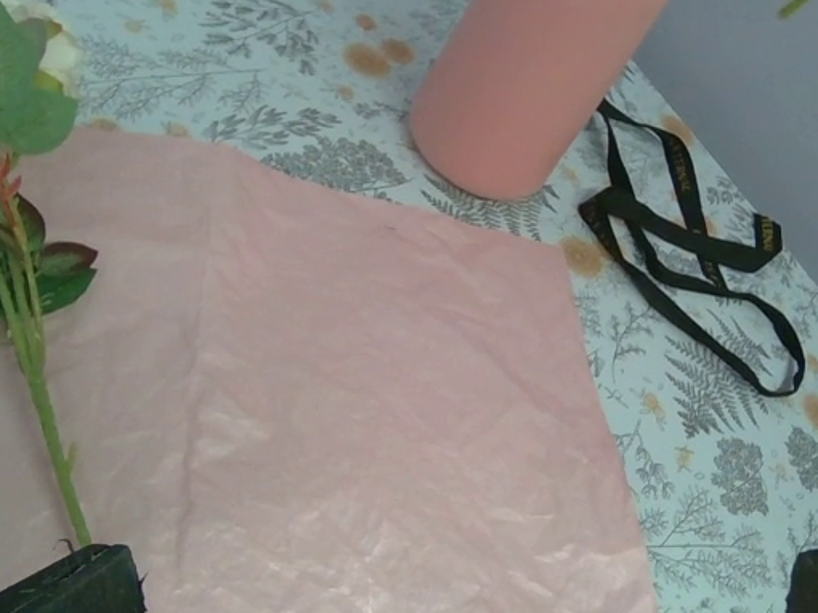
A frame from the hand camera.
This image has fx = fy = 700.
<question>Moving the vase which way, left or right, would make it less off-centre in the picture?
Options: right | left</question>
<answer>left</answer>
<question>Were the vase exchanged with an item placed at the very middle of the picture, in which direction, right or left, would the item be carried?
Options: left | right</question>
<answer>right</answer>
